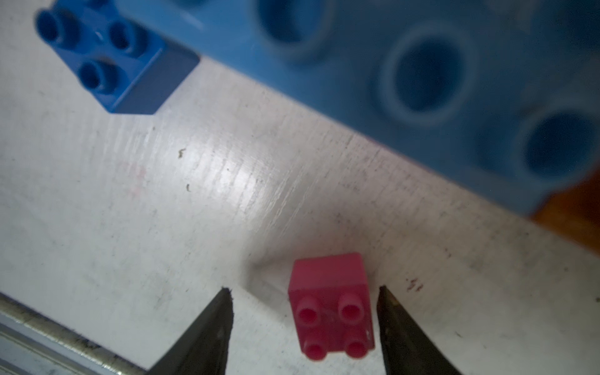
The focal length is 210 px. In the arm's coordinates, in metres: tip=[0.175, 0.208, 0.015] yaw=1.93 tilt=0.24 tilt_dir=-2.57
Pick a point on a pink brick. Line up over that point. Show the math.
Pink brick: pixel (331, 305)
Spot straight below the gripper: (306, 302)
Offset right in the picture ≈ 0.010 m
Offset up in the picture ≈ 0.009 m
Picture right, in the arm's axes = (cos(yaw), sin(yaw)) = (cos(1.93), sin(1.93)) = (-0.352, 0.936)
Picture up, in the arm's axes = (-sin(yaw), cos(yaw)) = (-0.936, -0.352)
Move = offset right × picture right + offset up × picture up = 0.010 × (-0.352, 0.936) + 0.009 × (-0.936, -0.352) = (-0.012, 0.006) m
Goal = tip + move = (0.175, 0.208) + (-0.012, 0.006) = (0.163, 0.214) m
Distance to move = √((-0.012)² + 0.006²) = 0.013 m
Already lined up (within 0.02 m)? 0.013 < 0.02, so yes
